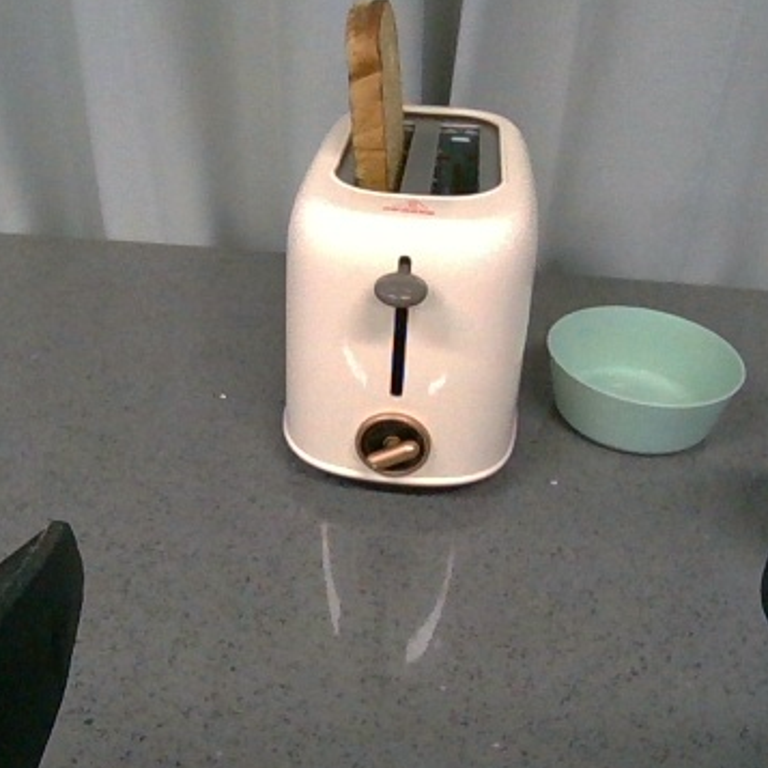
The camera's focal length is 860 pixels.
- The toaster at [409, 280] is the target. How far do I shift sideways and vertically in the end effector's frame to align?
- Right 24 mm; down 88 mm.
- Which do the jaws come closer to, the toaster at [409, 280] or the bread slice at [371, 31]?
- The toaster.
